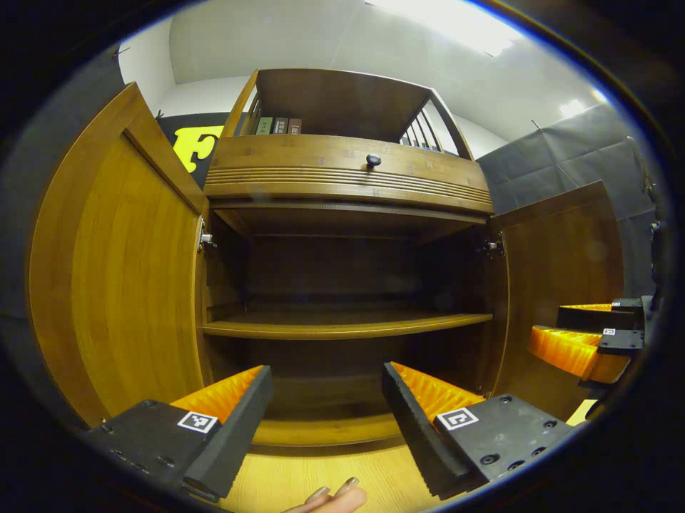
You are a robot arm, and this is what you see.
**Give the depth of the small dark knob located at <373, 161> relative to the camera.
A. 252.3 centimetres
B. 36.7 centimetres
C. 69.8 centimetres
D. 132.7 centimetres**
B.

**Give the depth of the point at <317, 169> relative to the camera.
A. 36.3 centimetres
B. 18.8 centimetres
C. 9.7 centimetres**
A.

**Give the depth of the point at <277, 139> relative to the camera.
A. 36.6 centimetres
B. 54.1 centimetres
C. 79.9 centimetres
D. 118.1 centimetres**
A.

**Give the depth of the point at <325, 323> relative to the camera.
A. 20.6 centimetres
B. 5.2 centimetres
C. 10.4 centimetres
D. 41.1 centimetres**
D.

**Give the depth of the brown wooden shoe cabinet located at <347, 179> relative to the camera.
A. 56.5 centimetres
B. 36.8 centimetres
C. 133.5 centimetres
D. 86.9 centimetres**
B.

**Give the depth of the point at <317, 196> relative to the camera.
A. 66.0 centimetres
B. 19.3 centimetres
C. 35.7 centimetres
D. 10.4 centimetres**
C.

